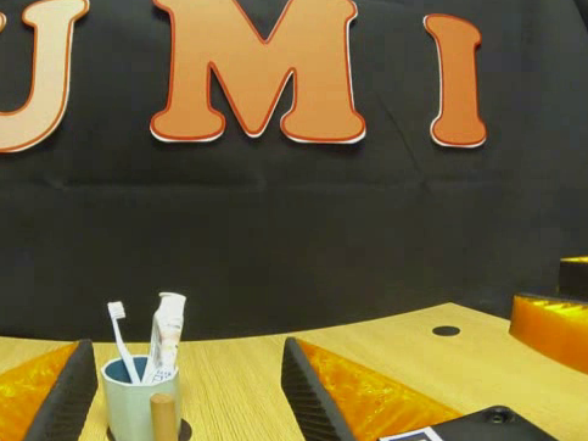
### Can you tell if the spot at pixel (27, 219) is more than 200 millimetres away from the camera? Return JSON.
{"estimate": true}

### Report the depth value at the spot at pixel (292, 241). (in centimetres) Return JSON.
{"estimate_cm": 71.0}

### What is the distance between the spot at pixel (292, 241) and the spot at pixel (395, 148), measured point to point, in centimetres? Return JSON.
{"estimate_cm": 28.5}

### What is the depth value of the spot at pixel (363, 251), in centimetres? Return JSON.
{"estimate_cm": 76.1}

